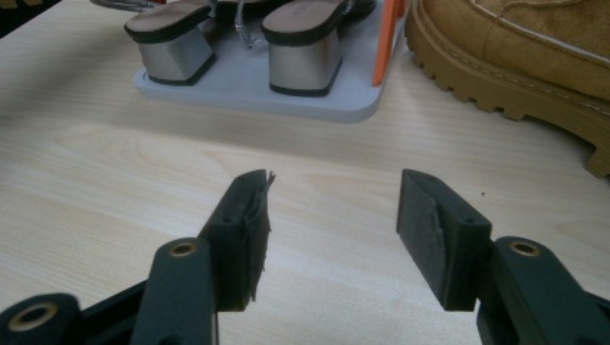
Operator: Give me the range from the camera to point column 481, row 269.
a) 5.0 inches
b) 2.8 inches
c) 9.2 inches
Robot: b
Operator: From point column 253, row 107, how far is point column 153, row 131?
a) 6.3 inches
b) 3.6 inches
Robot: b
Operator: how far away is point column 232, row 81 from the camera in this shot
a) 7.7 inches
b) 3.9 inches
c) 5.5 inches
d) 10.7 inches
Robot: d
